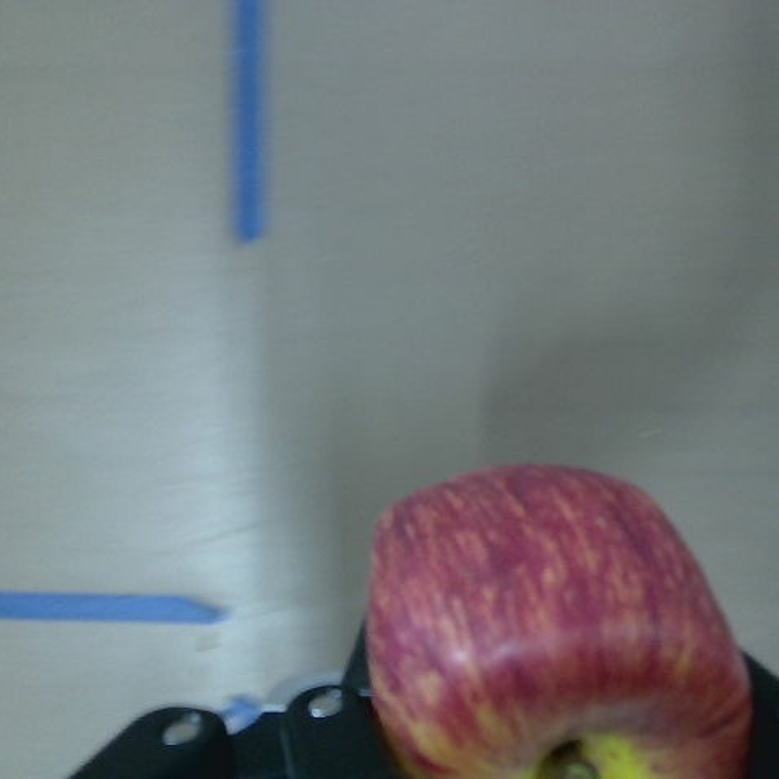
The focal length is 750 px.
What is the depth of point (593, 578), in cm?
11.2
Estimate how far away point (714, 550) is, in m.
0.233
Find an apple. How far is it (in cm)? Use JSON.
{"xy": [550, 641], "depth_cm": 10.7}
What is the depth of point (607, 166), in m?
0.218
